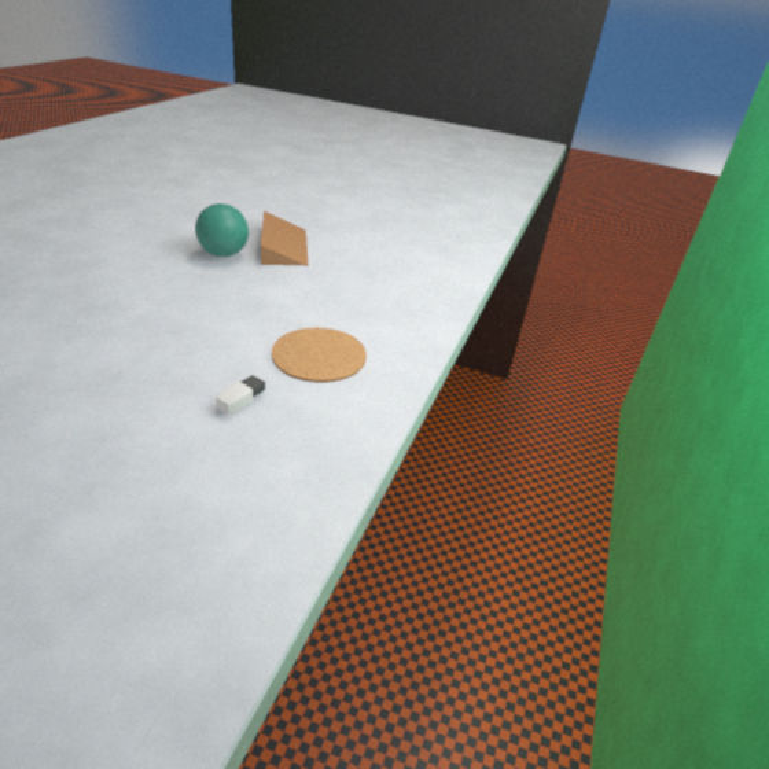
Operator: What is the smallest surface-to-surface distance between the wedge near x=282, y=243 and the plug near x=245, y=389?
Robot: 26.2 cm.
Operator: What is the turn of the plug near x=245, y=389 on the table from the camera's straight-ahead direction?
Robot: 31 degrees.
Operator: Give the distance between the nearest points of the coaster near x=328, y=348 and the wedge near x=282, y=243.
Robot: 16.0 cm.
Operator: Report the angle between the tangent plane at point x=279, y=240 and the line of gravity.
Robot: 66 degrees.
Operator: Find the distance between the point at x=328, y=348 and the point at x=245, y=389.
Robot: 11.8 cm.
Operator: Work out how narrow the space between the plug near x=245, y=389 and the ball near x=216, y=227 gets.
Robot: 26.1 cm.
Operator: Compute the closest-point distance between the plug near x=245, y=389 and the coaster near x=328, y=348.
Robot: 3.5 cm.
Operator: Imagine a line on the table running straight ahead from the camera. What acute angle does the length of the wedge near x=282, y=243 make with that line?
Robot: 12 degrees.
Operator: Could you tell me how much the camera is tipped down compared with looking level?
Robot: 36 degrees.
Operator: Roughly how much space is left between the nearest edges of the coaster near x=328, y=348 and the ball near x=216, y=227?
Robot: 18.2 cm.
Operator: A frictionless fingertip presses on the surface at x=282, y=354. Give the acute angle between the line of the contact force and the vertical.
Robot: 1 degree.
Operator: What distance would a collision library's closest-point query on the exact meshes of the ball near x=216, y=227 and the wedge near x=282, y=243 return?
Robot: 1.6 cm.
